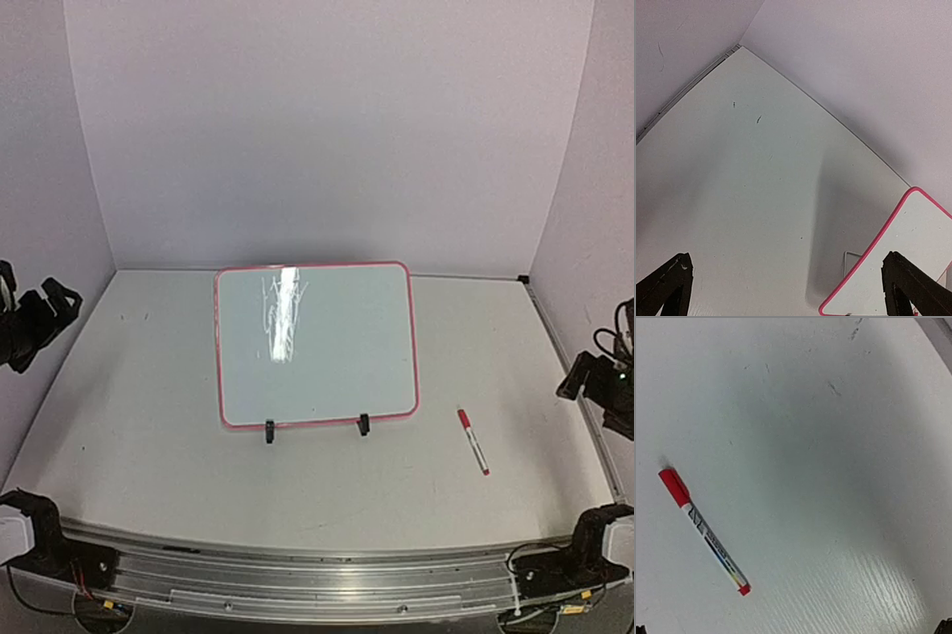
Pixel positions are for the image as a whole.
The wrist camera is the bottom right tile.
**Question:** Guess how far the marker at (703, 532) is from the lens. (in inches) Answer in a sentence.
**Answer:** The camera is separated from the marker at (703, 532) by 11.7 inches.

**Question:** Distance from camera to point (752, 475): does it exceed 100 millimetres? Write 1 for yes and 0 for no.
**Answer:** 1

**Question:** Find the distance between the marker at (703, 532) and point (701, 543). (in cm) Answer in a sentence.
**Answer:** The marker at (703, 532) and point (701, 543) are 1.2 centimetres apart.

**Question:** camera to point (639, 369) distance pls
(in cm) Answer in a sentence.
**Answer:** The camera sees point (639, 369) at a depth of 31.5 centimetres.

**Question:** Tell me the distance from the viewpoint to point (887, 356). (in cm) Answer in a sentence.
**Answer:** Looking through the camera, point (887, 356) is about 25.1 centimetres away.

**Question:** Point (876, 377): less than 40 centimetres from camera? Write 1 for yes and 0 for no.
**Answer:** 1

